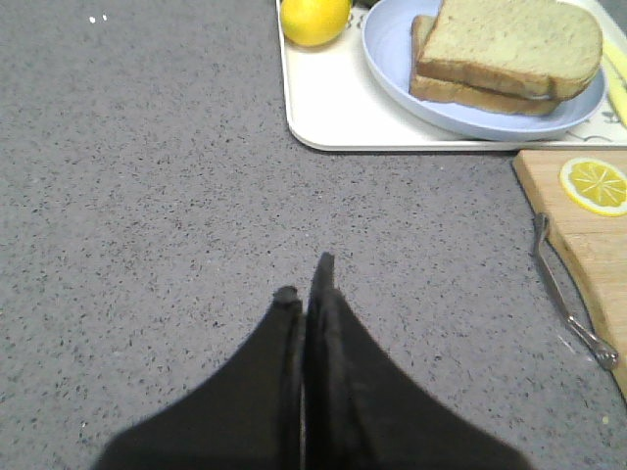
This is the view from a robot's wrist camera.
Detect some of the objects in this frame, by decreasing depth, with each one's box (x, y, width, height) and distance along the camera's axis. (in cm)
- light blue plate: [362, 0, 244, 142], 50.4 cm
- white tray: [278, 0, 349, 152], 43.5 cm
- sandwich: [410, 0, 193, 115], 40.4 cm
- lemon slice: [559, 158, 68, 58], 37.4 cm
- wooden cutting board: [513, 151, 114, 247], 34.1 cm
- metal double-ended scoop: [534, 212, 85, 158], 29.7 cm

